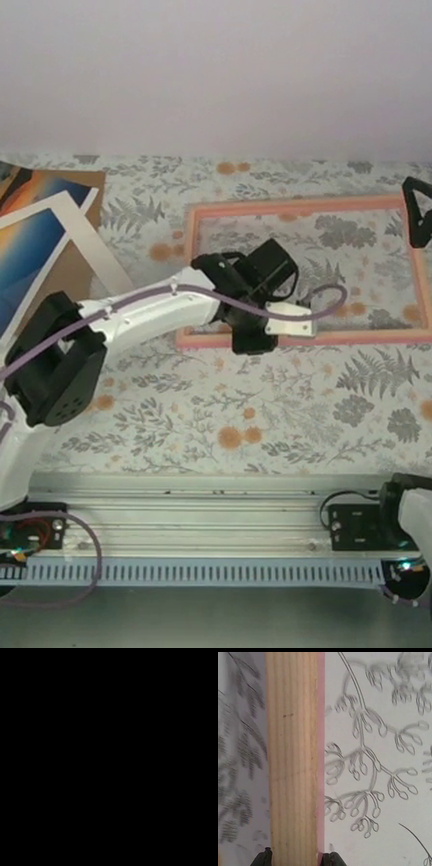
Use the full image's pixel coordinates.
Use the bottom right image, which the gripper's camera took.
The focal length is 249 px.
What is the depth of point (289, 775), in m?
0.079
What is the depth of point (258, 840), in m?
0.142
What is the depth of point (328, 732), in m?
0.131
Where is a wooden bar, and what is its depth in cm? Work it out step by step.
Position in the image: (293, 754)
Opposite edges: (268, 777), (318, 777)
Span in the image = 318 − 268 = 50 px
True span ≈ 1.6 cm
Depth = focal length × true span ÷ span in the image = 249 × 1.6 ÷ 50 = 8.0 cm
